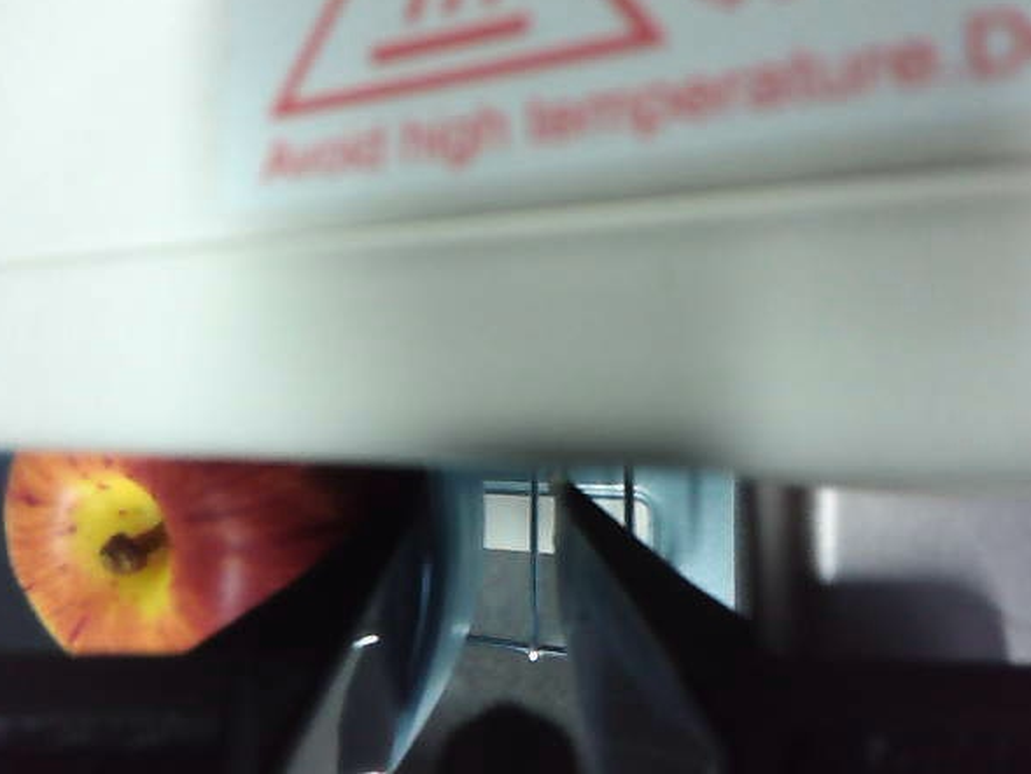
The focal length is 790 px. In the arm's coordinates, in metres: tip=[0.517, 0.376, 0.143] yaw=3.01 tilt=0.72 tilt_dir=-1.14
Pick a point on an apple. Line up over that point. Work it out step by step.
Apple: at (144, 545)
Where the gripper would land: (496, 503)
Offset right in the image ~ -0.050 m
Offset up in the image ~ -0.007 m
Image right, in the arm's axes = (cos(yaw), sin(yaw)) = (cos(3.01), sin(3.01)) = (-0.991, 0.131)
Image up, in the arm's axes = (-sin(yaw), cos(yaw)) = (-0.131, -0.991)
Move = offset right * image right + offset up * image up = -0.050 * (-0.991, 0.131) + (-0.007) * (-0.131, -0.991) = (0.050, 0.000) m
Target = tip + move = (0.517, 0.376) + (0.050, 0.000) = (0.567, 0.376) m
Length of the move = sqrt(0.050**2 + 0.000**2) = 0.050 m
Already lined up (within 0.02 m)? 0.050 >= 0.02, so no
